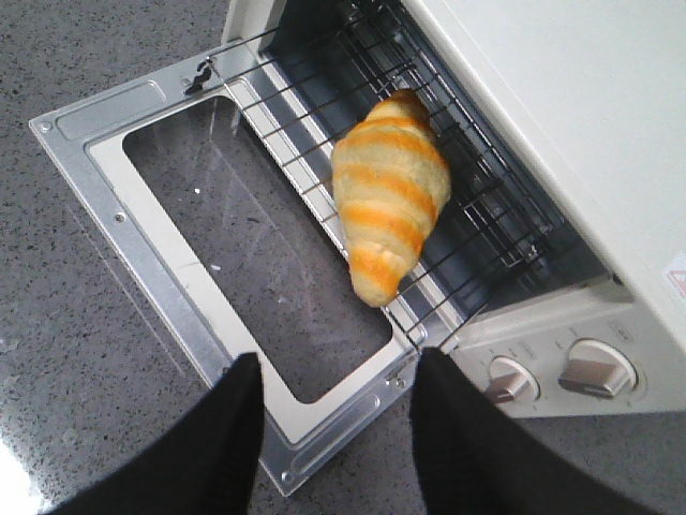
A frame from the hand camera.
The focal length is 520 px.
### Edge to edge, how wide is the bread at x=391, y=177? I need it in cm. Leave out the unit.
7

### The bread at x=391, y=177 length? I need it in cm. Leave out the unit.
11

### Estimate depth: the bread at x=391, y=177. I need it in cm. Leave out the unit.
32

